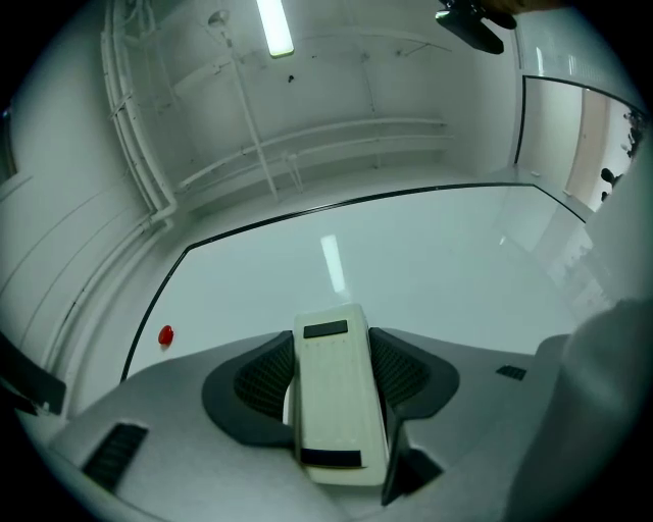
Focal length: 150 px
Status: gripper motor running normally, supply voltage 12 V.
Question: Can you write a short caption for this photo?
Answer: A gripper holds a pale block in front of a glossy white board.

Question: From the camera's point of view, is the surface at 358,174 more than 4 m away?
Answer: No

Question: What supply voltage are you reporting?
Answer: 12 V

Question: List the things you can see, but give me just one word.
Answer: Whiteboard

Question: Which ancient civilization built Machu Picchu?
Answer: The Inca

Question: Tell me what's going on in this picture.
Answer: Your gripper is holding a pale, oblong object near a shiny white surface with a black edge, in a room with pipes and a ceiling light.

Question: Does the camera see the eraser @ 334,393 from a shorter distance than the surface at 207,282?
Answer: Yes

